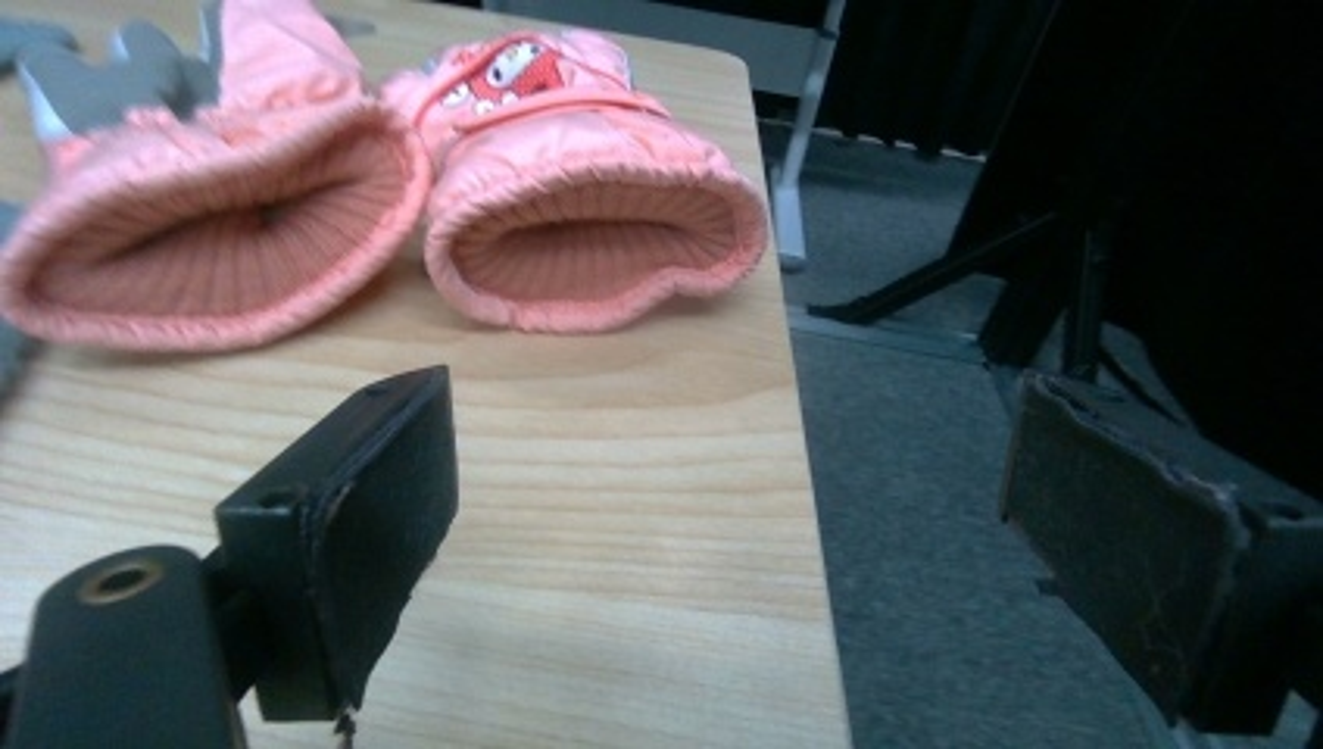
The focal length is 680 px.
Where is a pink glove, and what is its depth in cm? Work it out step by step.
Location: (594, 210)
Edges: (428, 215), (709, 143)
Span in pixels = √((709 − 428)² + (215 − 143)²) = 290 px
Real span ≈ 7.7 cm
Depth = focal length × real span / span in pixels = 680 × 7.7 / 290 = 18.1 cm
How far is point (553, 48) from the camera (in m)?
0.244
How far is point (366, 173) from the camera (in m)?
0.188
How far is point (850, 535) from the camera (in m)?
0.930
